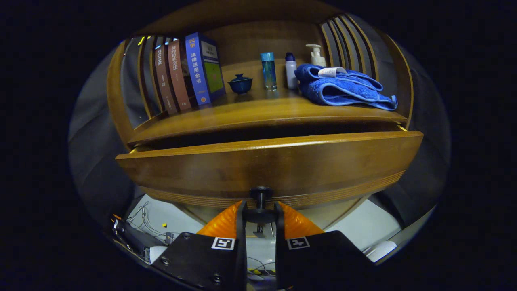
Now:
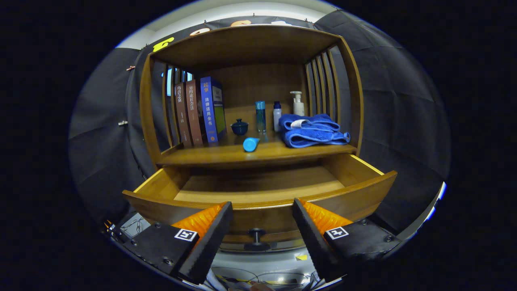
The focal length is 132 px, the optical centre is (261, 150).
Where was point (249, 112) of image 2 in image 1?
[252, 68]
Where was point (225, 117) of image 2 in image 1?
[223, 76]
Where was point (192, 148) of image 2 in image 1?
[179, 114]
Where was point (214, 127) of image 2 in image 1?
[204, 85]
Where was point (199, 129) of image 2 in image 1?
[185, 91]
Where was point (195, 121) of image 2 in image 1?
[180, 82]
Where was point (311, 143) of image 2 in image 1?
[351, 101]
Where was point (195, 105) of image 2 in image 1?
[179, 64]
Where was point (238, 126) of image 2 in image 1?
[238, 81]
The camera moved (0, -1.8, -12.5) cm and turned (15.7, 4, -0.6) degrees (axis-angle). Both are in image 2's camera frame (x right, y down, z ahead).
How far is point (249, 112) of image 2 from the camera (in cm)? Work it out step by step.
In image 1: (252, 68)
Lens distortion: too large to triangulate
Depth by eye: about 58.3 cm
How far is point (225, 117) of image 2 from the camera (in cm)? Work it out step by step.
In image 1: (223, 76)
Lens distortion: too large to triangulate
Depth by eye: about 58.2 cm
